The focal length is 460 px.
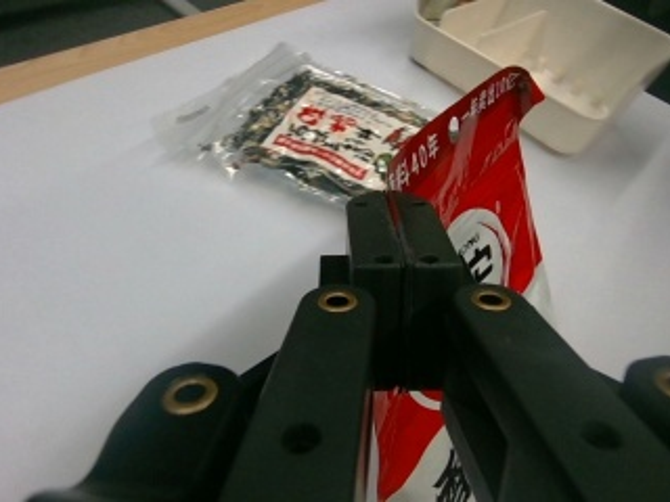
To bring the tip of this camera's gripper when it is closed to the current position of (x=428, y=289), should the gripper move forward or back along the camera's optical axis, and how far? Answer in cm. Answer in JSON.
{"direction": "back", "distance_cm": 2.3}

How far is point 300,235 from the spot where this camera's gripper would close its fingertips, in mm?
223

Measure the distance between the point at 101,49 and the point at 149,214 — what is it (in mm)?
232

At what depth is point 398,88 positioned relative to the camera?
1.514 ft

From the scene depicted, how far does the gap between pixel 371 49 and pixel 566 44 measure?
8.48 inches

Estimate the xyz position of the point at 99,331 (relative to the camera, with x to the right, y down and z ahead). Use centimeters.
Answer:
(-13.4, 4.6, 26.3)

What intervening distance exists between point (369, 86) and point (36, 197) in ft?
0.95

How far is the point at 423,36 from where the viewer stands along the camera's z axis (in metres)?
0.46

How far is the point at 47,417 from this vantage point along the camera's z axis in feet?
0.76

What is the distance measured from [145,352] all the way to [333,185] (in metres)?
0.17

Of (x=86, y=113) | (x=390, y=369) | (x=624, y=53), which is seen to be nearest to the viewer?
(x=390, y=369)

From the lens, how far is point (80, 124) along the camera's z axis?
363 millimetres

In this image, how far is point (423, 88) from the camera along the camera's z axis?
1.538ft

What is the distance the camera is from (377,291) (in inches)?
3.38

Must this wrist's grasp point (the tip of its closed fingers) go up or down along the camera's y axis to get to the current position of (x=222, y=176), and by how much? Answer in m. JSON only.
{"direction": "up", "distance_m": 0.052}

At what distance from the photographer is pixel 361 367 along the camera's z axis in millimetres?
62

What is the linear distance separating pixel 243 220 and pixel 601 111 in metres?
0.41

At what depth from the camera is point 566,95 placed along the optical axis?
1.631 feet

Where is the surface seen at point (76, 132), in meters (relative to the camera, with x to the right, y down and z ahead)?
(-0.198, -0.091, 0.357)

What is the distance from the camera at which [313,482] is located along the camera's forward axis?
4.6cm

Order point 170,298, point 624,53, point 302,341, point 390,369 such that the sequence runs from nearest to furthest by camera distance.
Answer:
1. point 302,341
2. point 390,369
3. point 170,298
4. point 624,53

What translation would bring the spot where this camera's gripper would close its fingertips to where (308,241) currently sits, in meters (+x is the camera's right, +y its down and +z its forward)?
(-0.028, -0.002, 0.217)

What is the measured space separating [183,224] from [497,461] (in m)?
0.28

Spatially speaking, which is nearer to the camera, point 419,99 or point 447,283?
point 447,283

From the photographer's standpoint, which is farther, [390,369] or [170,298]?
[170,298]

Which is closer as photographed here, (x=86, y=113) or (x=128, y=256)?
(x=128, y=256)

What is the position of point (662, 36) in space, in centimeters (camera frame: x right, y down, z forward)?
(31.5, -20.6, 41.9)
